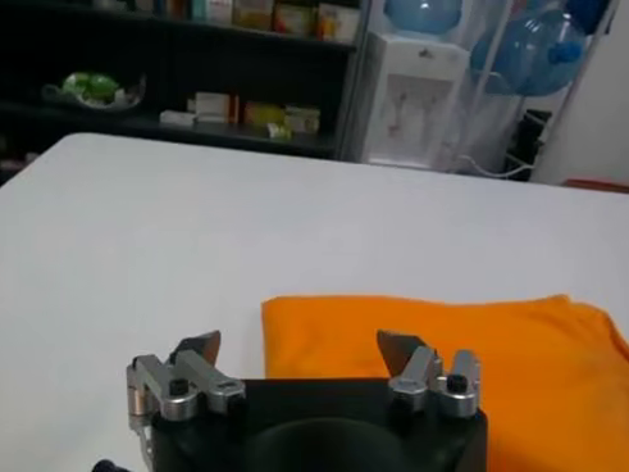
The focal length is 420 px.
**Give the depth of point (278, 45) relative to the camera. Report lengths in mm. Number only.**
1726

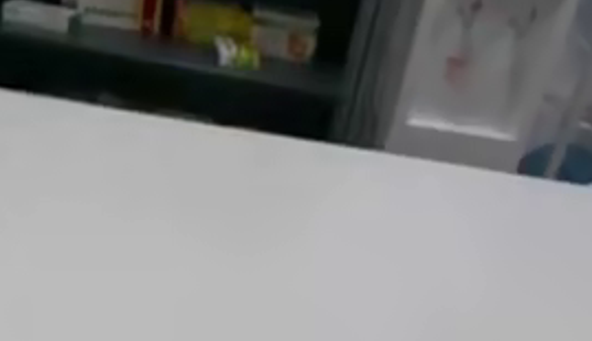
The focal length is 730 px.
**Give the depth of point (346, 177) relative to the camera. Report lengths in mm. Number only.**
396

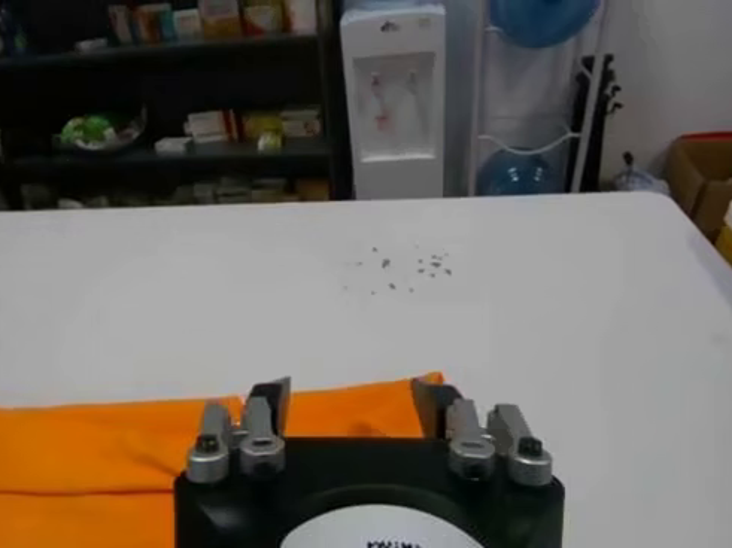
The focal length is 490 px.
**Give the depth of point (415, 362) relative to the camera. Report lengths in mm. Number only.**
425

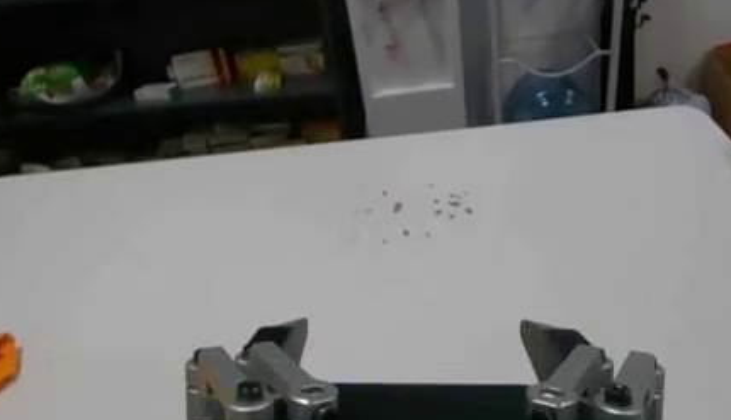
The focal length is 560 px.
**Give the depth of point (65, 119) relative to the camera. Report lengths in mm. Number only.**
1871

